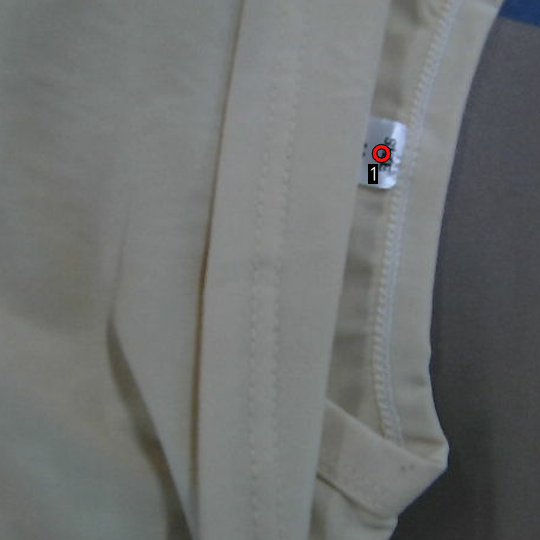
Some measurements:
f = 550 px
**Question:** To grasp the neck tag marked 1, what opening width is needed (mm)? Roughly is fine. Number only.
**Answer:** 11

